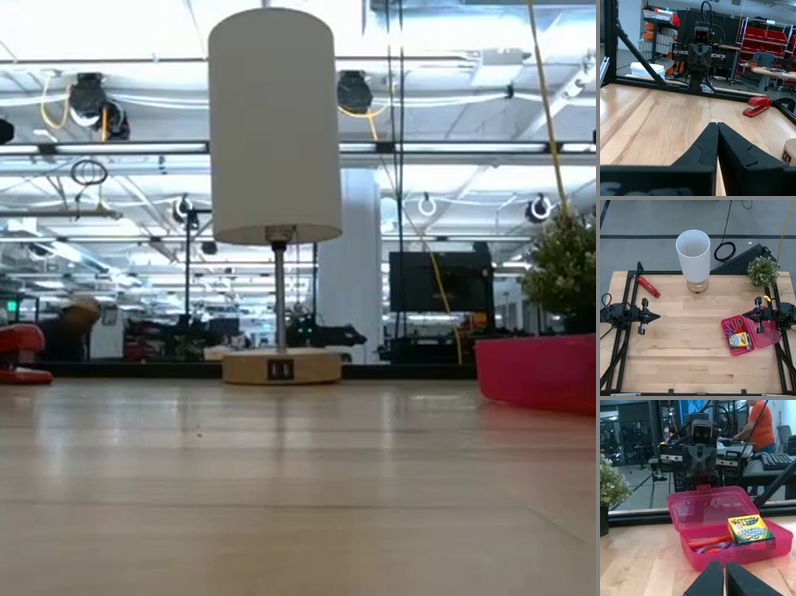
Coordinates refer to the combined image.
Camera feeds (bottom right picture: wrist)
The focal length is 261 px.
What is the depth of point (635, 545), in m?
0.62
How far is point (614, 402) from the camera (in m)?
4.46
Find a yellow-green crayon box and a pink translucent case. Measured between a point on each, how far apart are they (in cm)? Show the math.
Yellow-green crayon box: at (748, 529), depth: about 53.2 cm
Pink translucent case: at (719, 530), depth: about 60.7 cm
Offset across the image: about 5.4 cm
Depth offset = 60.7 - 53.2 = 7.5 cm
Total distance = sqrt(offset across the image^2 + depth offset^2) = sqrt(5.4^2 + 7.5^2) = 9.2 cm
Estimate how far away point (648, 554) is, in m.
0.57
